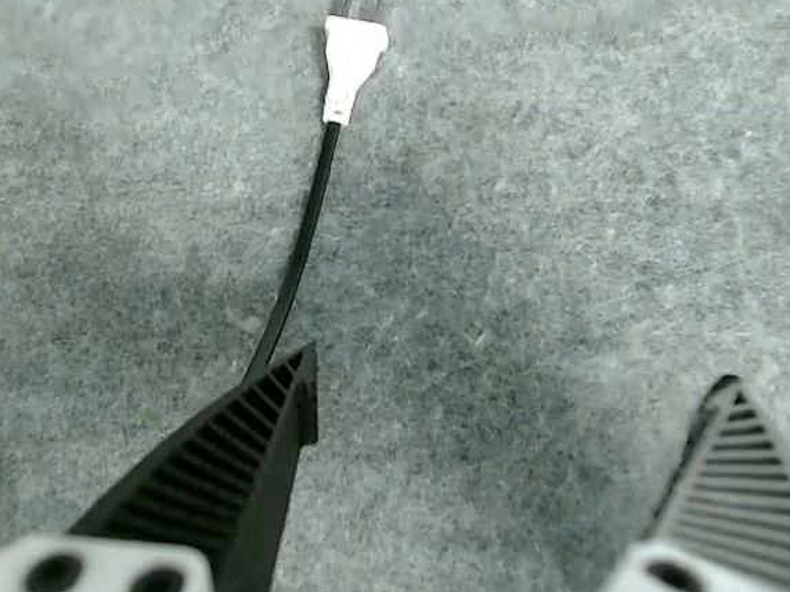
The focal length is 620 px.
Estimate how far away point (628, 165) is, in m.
0.222
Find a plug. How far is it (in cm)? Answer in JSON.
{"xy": [357, 43], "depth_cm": 23.6}
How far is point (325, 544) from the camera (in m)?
0.205
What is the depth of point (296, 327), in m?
0.221
